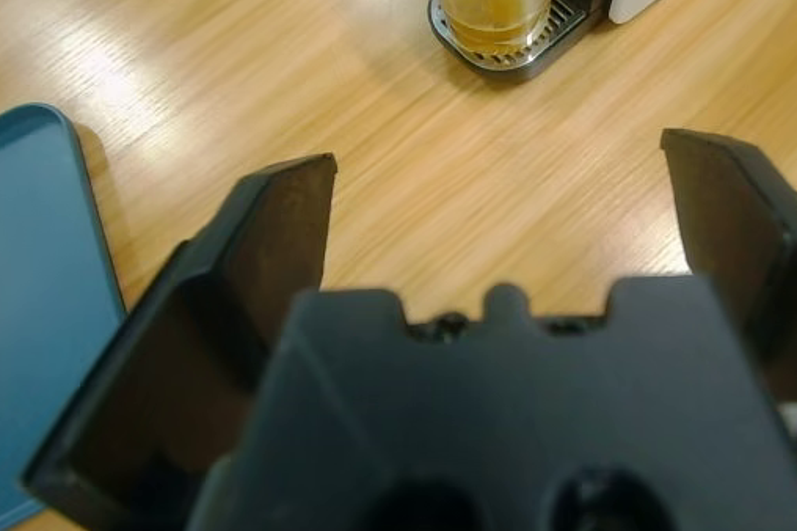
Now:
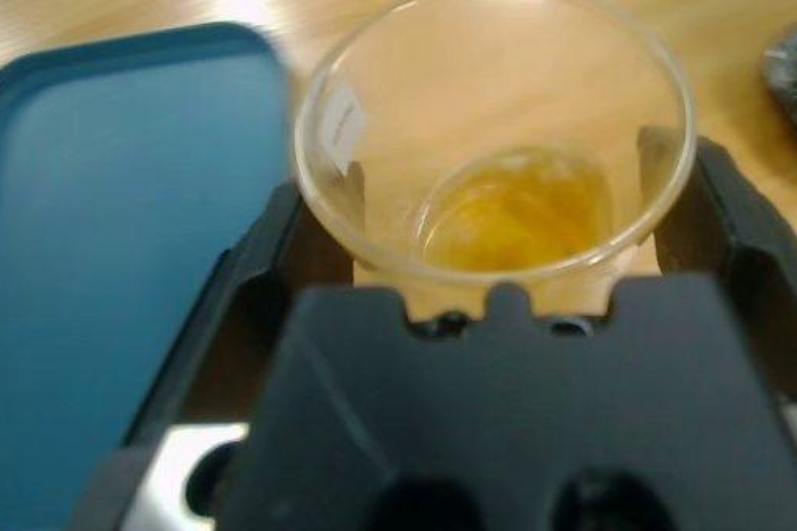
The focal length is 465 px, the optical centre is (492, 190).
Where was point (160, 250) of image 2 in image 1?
[18, 296]
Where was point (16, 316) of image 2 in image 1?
out of view
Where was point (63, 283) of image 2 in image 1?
out of view
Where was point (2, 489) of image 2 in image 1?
out of view
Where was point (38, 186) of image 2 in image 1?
out of view
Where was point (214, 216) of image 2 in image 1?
[50, 257]
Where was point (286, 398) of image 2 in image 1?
on the gripper
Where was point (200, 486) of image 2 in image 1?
on the gripper
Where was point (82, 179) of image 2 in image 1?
out of view
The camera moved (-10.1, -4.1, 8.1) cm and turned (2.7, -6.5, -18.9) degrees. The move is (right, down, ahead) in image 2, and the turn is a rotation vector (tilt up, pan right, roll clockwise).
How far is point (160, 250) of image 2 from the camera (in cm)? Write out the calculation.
Match in image 1: (18, 296)
Lens distortion: too large to triangulate
Estimated depth ~ 21.2 cm
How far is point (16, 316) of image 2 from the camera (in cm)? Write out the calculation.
Match in image 1: out of view, so can't triangulate
Estimated depth ~ 20.3 cm
